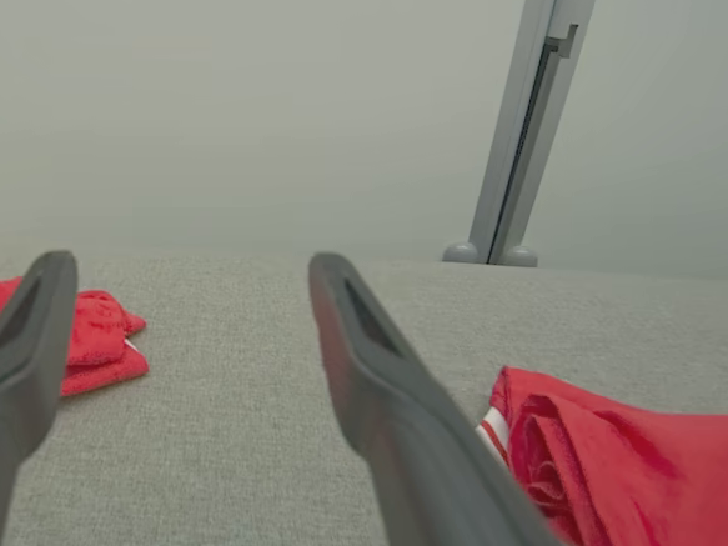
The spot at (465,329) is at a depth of 40 centimetres.
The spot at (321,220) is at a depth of 76 centimetres.
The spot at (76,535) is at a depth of 23 centimetres.
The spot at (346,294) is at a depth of 9 centimetres.
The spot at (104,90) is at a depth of 65 centimetres.
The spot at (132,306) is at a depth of 37 centimetres.
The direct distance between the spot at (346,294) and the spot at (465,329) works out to 31 centimetres.
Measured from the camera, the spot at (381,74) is 68 centimetres away.
